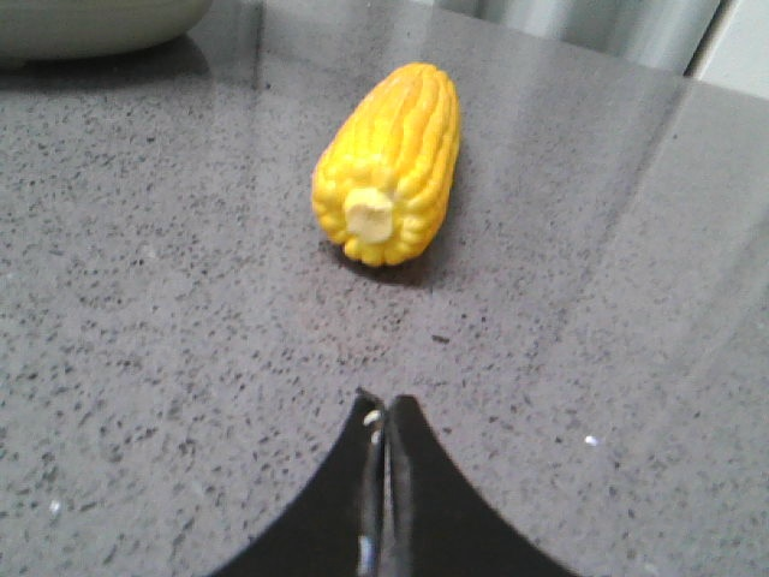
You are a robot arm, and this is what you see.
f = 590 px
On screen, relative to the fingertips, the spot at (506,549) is lower.
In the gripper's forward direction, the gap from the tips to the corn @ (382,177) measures 99 mm.
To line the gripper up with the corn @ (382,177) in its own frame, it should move 2 mm to the left and 32 mm up.
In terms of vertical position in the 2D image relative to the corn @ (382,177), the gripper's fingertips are further down.
